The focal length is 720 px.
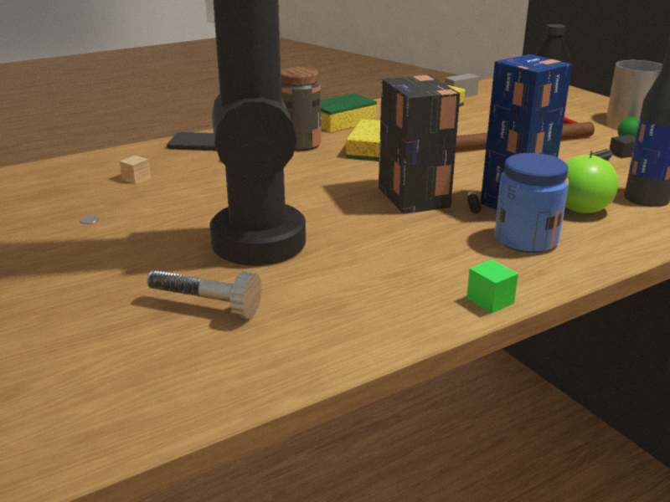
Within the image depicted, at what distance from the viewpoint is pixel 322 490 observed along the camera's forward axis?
1.516m

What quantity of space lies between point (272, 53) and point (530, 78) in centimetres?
32.0

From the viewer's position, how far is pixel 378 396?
2.221 ft

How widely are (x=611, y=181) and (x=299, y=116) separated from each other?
0.486m

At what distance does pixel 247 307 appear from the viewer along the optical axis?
2.404ft

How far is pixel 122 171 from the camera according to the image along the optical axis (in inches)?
42.25

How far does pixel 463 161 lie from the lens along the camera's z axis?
3.761 ft

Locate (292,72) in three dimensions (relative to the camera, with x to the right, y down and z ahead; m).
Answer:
(-0.067, -0.284, 1.152)

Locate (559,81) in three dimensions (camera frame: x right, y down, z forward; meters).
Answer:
(0.277, -0.210, 0.896)

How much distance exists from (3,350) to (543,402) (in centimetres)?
137.5

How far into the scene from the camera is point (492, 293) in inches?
29.49

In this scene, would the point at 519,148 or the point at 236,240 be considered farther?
the point at 519,148

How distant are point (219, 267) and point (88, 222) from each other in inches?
8.75

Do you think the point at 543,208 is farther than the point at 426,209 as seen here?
No

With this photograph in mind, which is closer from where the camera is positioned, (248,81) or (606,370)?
(248,81)

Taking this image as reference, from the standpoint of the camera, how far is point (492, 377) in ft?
6.069

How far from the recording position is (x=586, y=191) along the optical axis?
93.3cm
